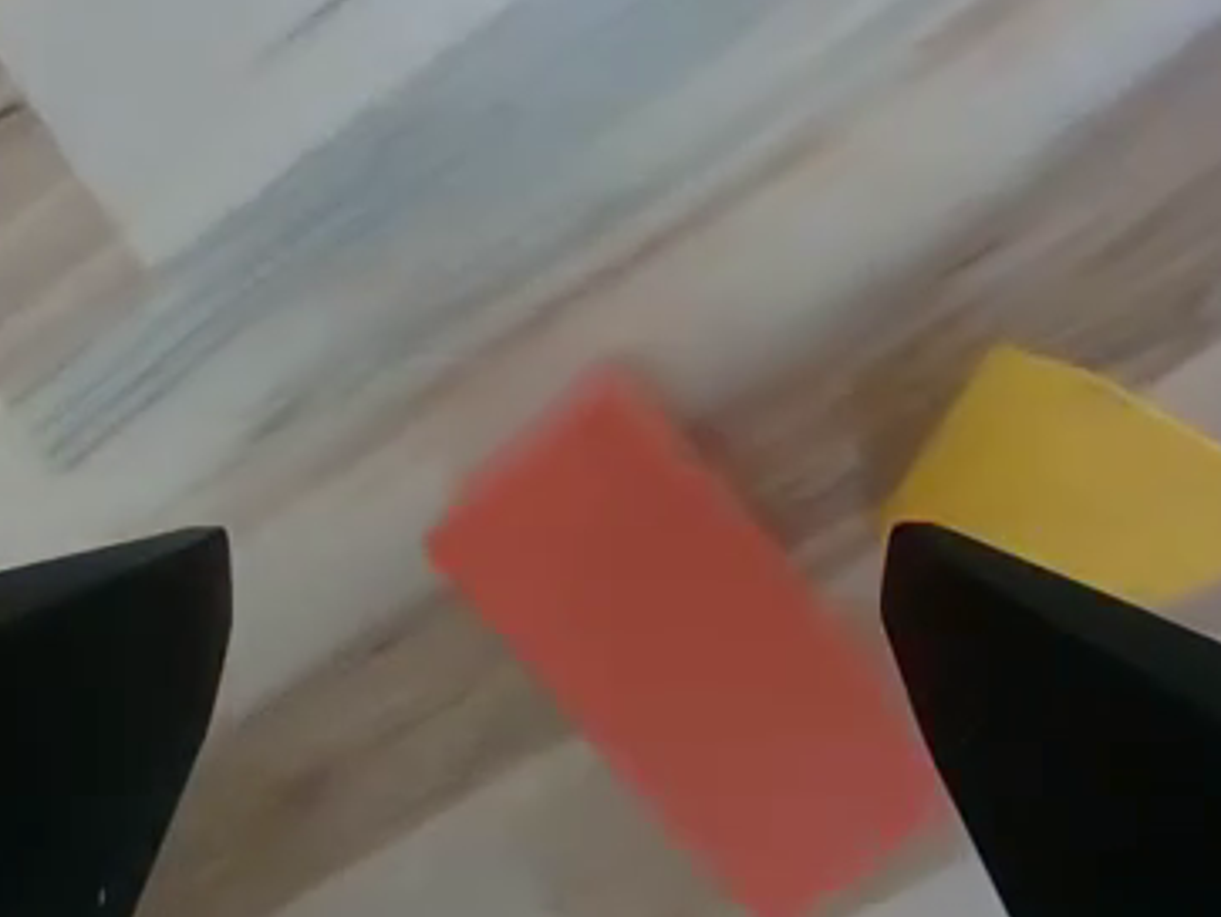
Query: How wide do my fingers need to spread to hold the orange block at pixel (608, 561)?
Result: approximately 33 mm
Query: What is the true length of the orange block at pixel (608, 561), not its size in pixels?
Result: approximately 69 mm
Query: What's the z-distance of the orange block at pixel (608, 561) from the camera?
Result: approximately 133 mm
